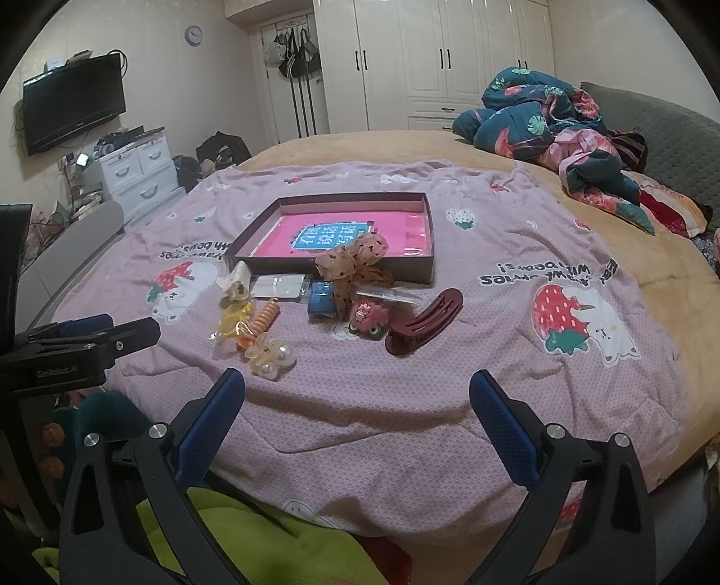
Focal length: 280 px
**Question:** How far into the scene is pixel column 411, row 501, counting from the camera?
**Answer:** 167 millimeters

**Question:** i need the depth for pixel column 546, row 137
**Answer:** 755 millimeters

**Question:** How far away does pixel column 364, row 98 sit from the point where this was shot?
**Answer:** 2196 millimeters

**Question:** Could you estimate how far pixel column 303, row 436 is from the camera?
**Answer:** 205 millimeters

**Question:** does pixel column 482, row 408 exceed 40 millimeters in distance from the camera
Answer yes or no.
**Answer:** Yes

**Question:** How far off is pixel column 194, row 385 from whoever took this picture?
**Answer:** 246 millimeters

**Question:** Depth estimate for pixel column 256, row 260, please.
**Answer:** 366 millimeters

